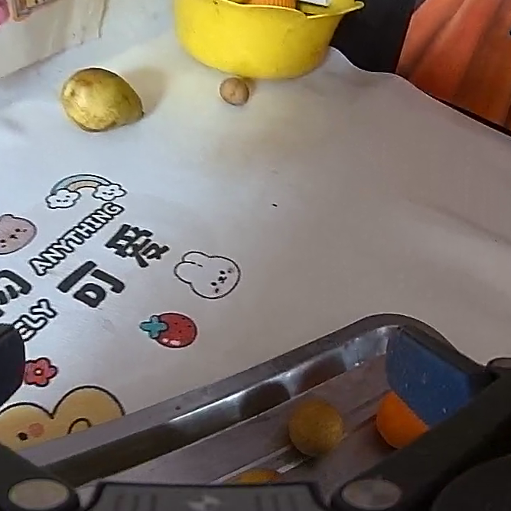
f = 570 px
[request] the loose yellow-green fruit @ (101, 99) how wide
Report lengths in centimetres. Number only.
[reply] 6.2
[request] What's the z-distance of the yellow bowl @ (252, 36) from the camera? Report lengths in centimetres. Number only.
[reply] 53.7
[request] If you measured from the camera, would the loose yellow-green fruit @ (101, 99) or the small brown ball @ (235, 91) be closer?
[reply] loose yellow-green fruit
